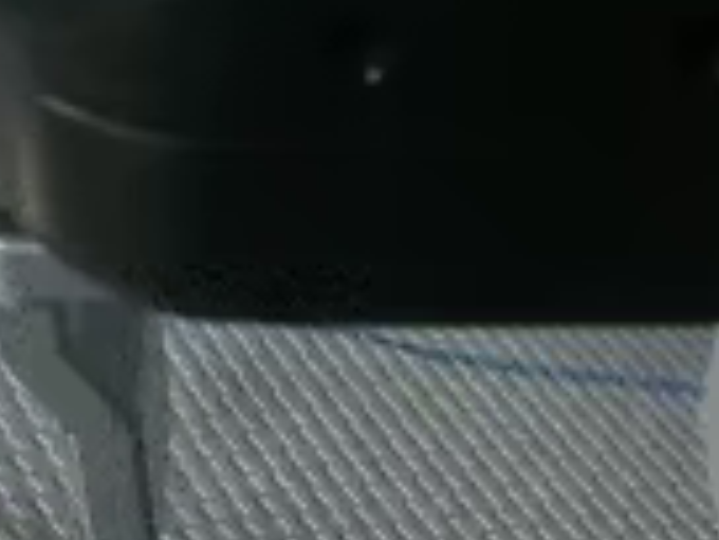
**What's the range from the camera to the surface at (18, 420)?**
Somewhere near 69.8 cm.

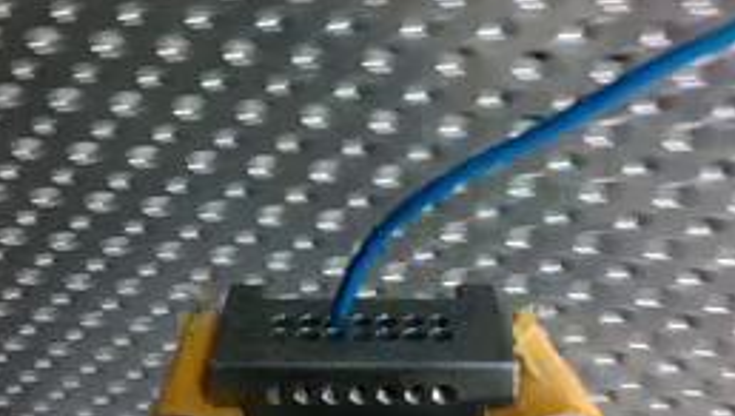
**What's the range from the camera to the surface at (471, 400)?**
Somewhere near 11.6 cm.

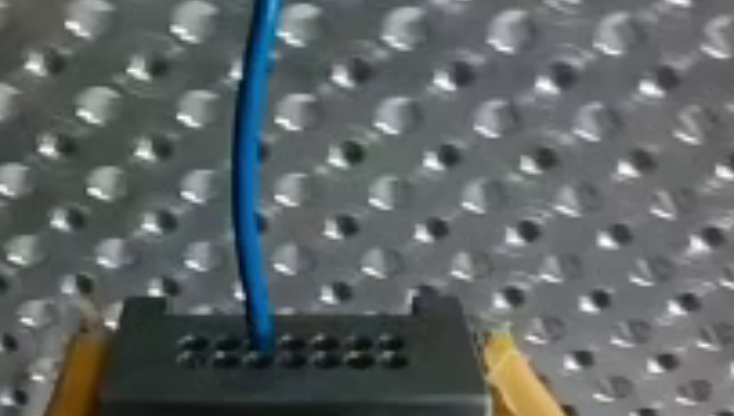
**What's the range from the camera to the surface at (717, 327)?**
Somewhere near 26.6 cm.

